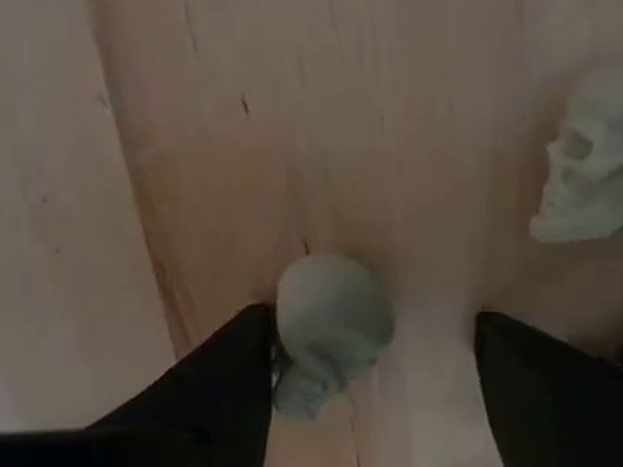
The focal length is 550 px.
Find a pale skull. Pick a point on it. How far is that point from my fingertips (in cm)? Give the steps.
Where the fingertips would meet: pixel (403, 338), depth ≈ 11.0 cm
Pale skull: pixel (326, 326), depth ≈ 9.5 cm
Forward = object depth - fingertip depth = 9.5 - 11.0 = -1.5 cm
Right of the fingertips ≈ -1.5 cm
Down from the fingertips ≈ -0.5 cm
Straight-line distance = √(forward² + right² + down²) = √((-1.5)² + (-1.5)² + (-0.5)²) = 2.2 cm
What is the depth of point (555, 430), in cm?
8.4
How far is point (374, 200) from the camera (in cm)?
9.9
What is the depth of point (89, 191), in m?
0.101
